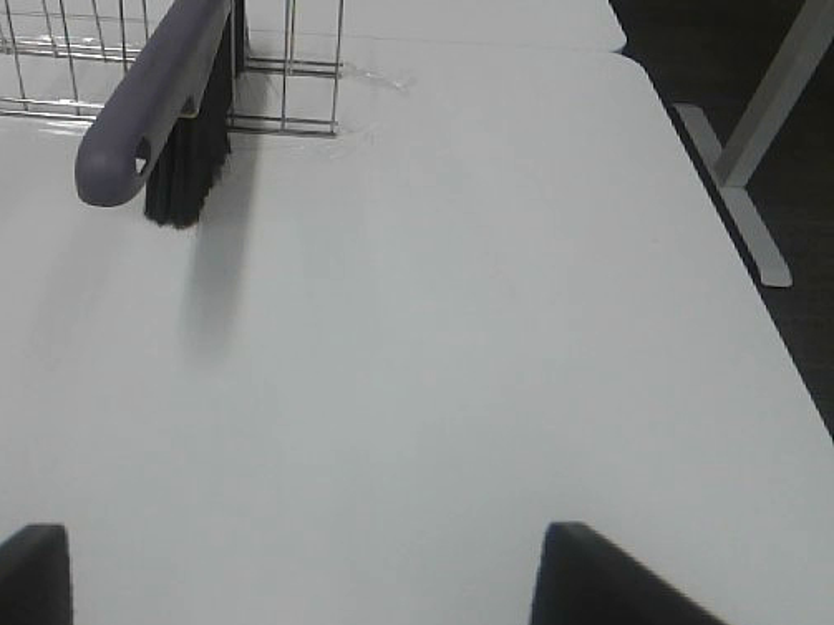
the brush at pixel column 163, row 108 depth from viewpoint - 38.9 centimetres.
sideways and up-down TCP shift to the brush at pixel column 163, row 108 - 5.9 centimetres to the left and 4.7 centimetres up.
